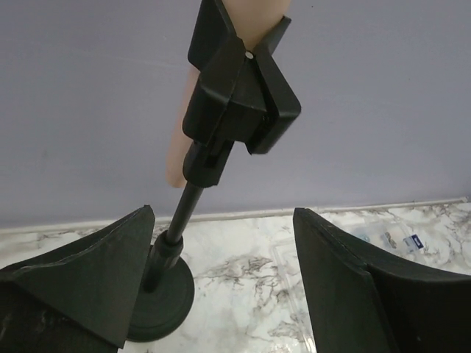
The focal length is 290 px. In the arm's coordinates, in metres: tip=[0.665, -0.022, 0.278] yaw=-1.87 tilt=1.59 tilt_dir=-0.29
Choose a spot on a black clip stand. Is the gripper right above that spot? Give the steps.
Black clip stand: pixel (244, 102)
Where the gripper would land: (225, 216)
Offset right in the picture ≈ -0.016 m (measured parallel to the ground, though from here the point appears right of the landing spot)
Offset up in the picture ≈ 0.002 m
Picture right, in the arm's axes = (cos(yaw), sin(yaw)) = (cos(-1.87), sin(-1.87)) = (-0.295, -0.956)
Picture up, in the arm's axes = (-sin(yaw), cos(yaw)) = (0.956, -0.295)
Move = offset right × picture right + offset up × picture up = -0.016 × (-0.295, -0.956) + 0.002 × (0.956, -0.295) = (0.007, 0.015) m
New position = tip + move = (0.665, -0.022) + (0.007, 0.015) = (0.672, -0.007) m
Distance to move = √(0.007² + 0.015²) = 0.017 m
Lined up (within 0.02 m)? 0.017 < 0.02, so yes
